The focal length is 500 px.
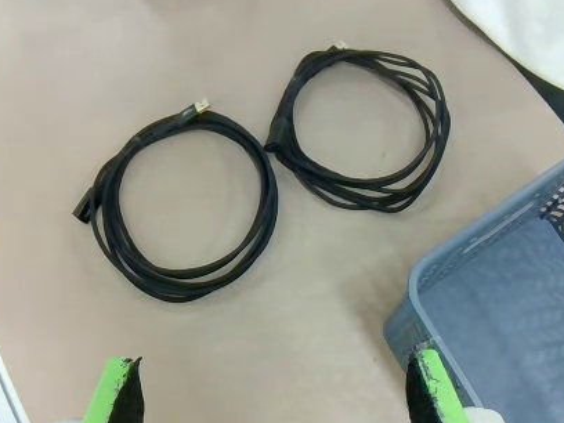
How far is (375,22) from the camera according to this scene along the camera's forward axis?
20.73 inches

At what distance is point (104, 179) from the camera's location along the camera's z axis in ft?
1.418

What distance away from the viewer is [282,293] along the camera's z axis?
1.342 feet

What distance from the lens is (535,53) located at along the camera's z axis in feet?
1.598

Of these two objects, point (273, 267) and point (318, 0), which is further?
point (318, 0)

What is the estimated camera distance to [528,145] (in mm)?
474

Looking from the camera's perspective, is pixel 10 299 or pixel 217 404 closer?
pixel 217 404

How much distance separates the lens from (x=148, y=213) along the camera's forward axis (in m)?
0.432

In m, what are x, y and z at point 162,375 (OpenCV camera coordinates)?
(-0.096, 0.131, 0.380)

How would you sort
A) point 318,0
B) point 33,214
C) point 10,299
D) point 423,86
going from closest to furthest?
point 10,299
point 33,214
point 423,86
point 318,0

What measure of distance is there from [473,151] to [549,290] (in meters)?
0.154

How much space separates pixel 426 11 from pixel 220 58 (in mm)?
247

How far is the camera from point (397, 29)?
0.524 m

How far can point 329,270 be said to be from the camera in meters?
0.418

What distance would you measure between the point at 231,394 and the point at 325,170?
0.206 metres

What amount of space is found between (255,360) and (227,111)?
234 millimetres

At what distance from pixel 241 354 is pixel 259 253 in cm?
8.4

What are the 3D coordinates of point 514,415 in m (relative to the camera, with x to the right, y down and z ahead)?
(0.198, 0.171, 0.369)

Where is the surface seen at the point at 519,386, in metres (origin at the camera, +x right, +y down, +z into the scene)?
(0.204, 0.149, 0.379)

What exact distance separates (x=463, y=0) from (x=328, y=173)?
280 mm

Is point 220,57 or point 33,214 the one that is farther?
point 220,57

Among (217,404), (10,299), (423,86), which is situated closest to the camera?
(217,404)

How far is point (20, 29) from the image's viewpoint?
0.517 meters
